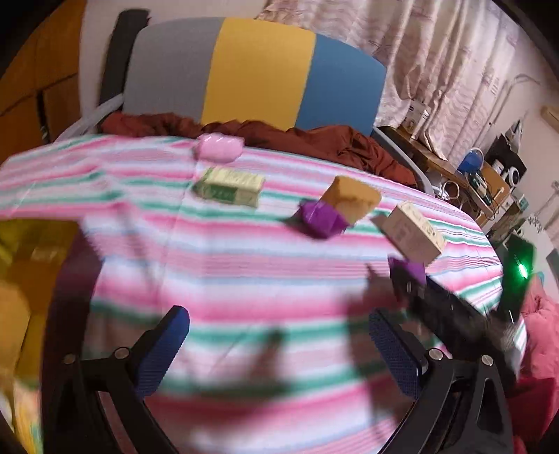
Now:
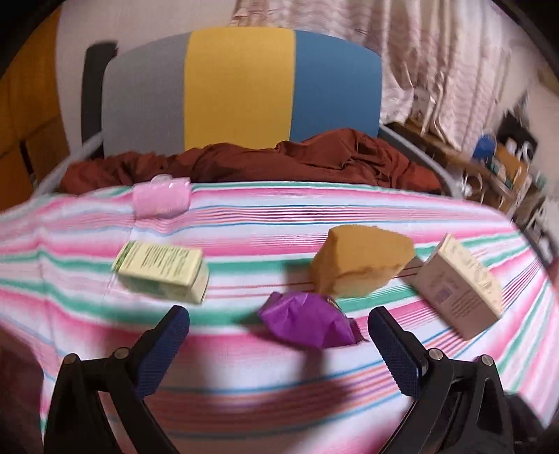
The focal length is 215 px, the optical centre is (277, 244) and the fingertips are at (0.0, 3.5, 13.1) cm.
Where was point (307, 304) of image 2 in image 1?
[325, 205]
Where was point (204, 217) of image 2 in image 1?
[249, 166]
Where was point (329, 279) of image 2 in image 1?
[332, 203]
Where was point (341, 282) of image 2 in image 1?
[339, 206]
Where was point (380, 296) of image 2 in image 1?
[360, 227]
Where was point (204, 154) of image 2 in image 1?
[244, 126]
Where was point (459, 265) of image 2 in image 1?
[412, 217]
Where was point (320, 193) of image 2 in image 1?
[323, 167]
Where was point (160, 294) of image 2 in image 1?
[230, 200]
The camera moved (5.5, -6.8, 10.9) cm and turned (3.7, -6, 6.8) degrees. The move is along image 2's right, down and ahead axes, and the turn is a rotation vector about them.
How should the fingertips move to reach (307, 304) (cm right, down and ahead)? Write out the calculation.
Match in image 1: (325, 205)
Lens distortion: small
With the camera's turn undone = (325, 205) rotated by (-3.7, 6, -6.8) degrees = (344, 211)
Disparity in y = 211 - 304 = -93 px
Pixels from centre = 211 - 244 = -33 px
Depth = (focal length * move down - pixels from centre * move ahead) / disparity = (215 * (-6.8) - (-33) * 10.9) / (-93) = (-1462 - (-359.7)) / (-93) = -1102.3 / (-93) = 11.9 cm
Right of the camera = (x - centre x) * depth / focal length = (307 - 277) * 11.9 / 215 = 1.7 cm
Down from the camera = (y - centre y) * depth / focal length = (304 - 244) * 11.9 / 215 = 3.3 cm
From the fingertips = (right, down, depth) - fingertips = (1.7, 3.3, 11.9) - (0.0, 3.5, 13.1) = (1.7, -0.2, -1.2) cm
Between the fingers? yes
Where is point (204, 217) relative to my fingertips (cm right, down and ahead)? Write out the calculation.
Match in image 1: (249, 166)
Lens distortion: small
With the camera's turn undone = (249, 166) rotated by (-3.7, 6, -6.8) degrees = (264, 184)
Disparity in x = 264 - 204 = 60 px
Pixels from centre = 264 - 277 = -13 px
Depth = (focal length * move right - pixels from centre * move ahead) / disparity = (215 * 5.5 - (-13) * 10.9) / 60 = (1182.5 - (-141.7)) / 60 = 1324.2 / 60 = 22.1 cm
Right of the camera ≈ -7.8 cm
Down from the camera ≈ -2.9 cm
From the fingertips = (right, down, depth) - fingertips = (-7.8, -2.9, 22.1) - (0.0, 3.5, 13.1) = (-7.8, -6.4, 9.0) cm
Between the fingers? no
